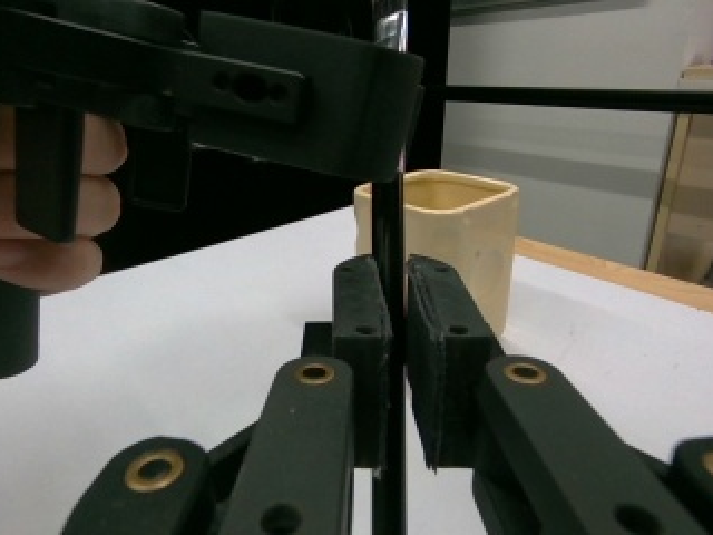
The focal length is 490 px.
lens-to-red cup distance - Not found
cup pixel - (455, 244)
